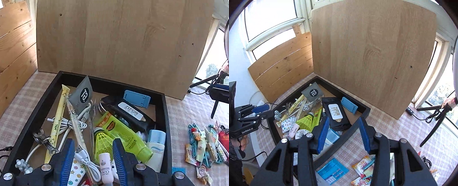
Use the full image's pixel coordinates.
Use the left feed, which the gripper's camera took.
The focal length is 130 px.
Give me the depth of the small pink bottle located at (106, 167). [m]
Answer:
about 0.19 m
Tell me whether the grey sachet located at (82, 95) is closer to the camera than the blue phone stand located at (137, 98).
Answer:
yes
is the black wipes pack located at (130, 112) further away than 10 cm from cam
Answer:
yes
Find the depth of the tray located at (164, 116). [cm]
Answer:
about 32 cm
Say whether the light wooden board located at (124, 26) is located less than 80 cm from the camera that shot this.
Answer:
yes
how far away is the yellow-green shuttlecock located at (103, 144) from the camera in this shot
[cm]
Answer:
about 24 cm
